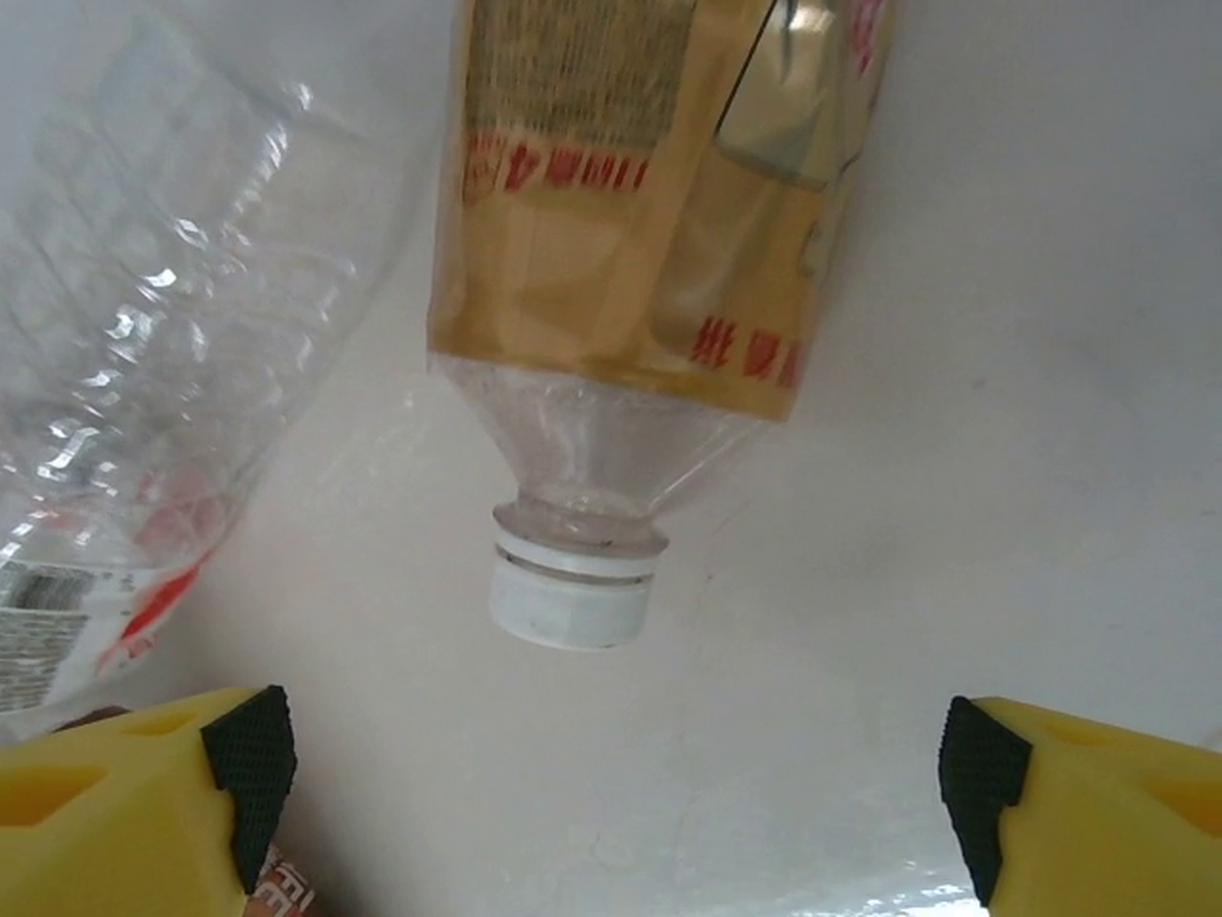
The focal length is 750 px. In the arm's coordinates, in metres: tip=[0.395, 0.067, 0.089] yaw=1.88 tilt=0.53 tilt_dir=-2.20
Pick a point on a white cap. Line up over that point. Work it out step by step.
White cap: pixel (562, 600)
Where the gripper would land: (726, 600)
Gap right in the picture: about -0.019 m
Gap up in the picture: about 0.008 m
Picture right, in the arm's axes = (cos(yaw), sin(yaw)) = (cos(1.88), sin(1.88)) = (-0.304, 0.953)
Picture up, in the arm's axes = (-sin(yaw), cos(yaw)) = (-0.953, -0.304)
Move = gap right * picture right + gap up * picture up = -0.019 * (-0.304, 0.953) + 0.008 * (-0.953, -0.304) = (-0.002, -0.021) m
Target = tip + move = (0.395, 0.067) + (-0.002, -0.021) = (0.393, 0.046) m
Distance to move = sqrt((-0.002)^2 + (-0.021)^2) = 0.021 m
Lined up before the move (within 0.02 m)? 0.021 >= 0.02, so no
